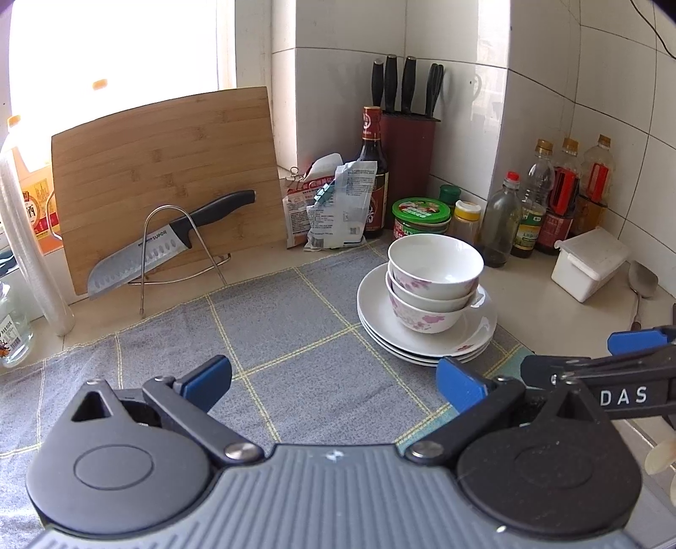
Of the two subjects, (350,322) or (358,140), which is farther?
(358,140)

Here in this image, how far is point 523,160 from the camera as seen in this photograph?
0.48 meters

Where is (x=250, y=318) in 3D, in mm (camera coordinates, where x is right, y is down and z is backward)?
(-114, 47, -414)

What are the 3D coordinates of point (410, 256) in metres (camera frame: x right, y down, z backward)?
(0.092, -0.032, -0.372)

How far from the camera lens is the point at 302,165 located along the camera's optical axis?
1.836 feet

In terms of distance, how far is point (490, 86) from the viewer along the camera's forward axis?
0.41 metres

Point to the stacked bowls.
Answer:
[435, 275]

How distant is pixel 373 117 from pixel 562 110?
17.26 inches

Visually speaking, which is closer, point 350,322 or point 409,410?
point 409,410

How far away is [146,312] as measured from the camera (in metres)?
0.41

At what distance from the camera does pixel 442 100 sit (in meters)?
0.51

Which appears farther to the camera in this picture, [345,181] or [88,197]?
[345,181]

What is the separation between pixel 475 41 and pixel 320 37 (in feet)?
0.90

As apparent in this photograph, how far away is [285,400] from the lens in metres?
0.32

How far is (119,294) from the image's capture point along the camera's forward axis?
1.453 feet

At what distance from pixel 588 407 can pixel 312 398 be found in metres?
0.29

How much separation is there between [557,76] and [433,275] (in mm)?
529

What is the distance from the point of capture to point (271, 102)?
55.1cm
